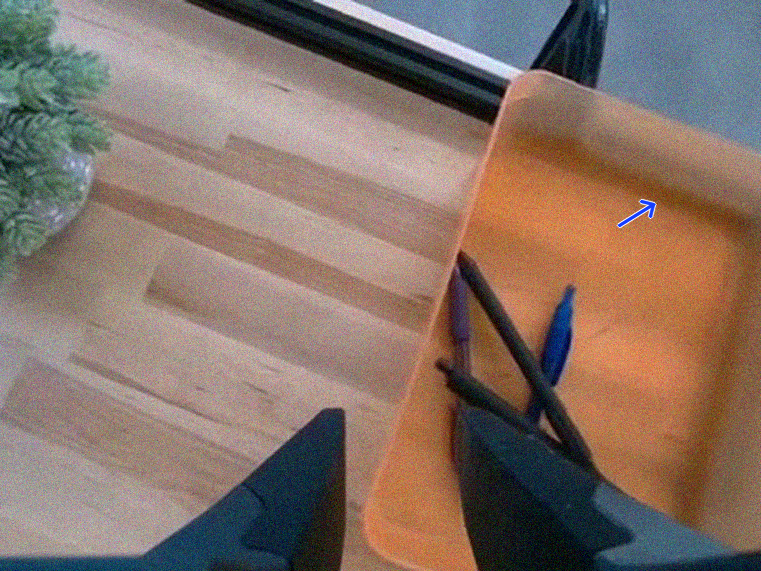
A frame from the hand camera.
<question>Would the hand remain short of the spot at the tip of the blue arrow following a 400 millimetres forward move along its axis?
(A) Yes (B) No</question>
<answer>B</answer>
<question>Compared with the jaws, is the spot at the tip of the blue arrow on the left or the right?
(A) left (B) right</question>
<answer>B</answer>
